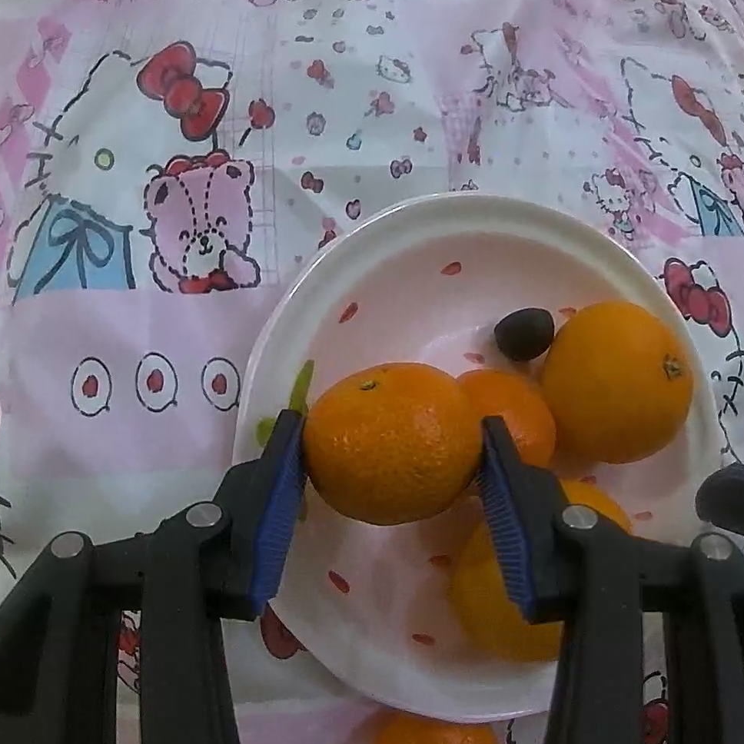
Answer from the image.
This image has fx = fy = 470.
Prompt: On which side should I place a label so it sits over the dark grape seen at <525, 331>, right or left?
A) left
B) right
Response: B)

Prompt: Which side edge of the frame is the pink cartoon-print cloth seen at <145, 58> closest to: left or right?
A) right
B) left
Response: B)

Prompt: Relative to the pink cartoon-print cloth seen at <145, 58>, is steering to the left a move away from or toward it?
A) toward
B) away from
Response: A)

